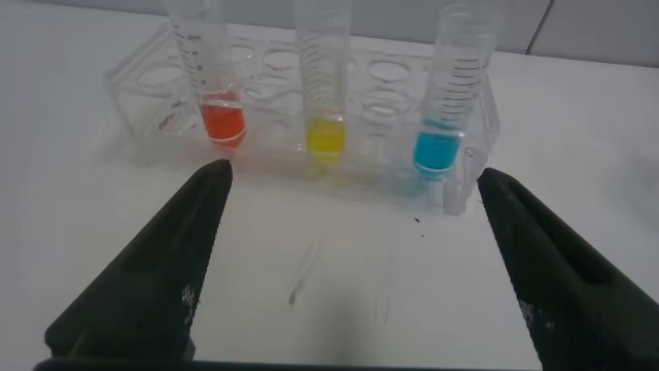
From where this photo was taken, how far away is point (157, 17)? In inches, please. That's 17.3in.
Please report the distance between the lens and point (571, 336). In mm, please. Close to 74mm.
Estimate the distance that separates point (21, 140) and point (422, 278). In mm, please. approx 344mm
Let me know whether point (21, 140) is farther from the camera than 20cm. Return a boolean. true
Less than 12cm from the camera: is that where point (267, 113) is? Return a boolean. false
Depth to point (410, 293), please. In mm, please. 195mm.
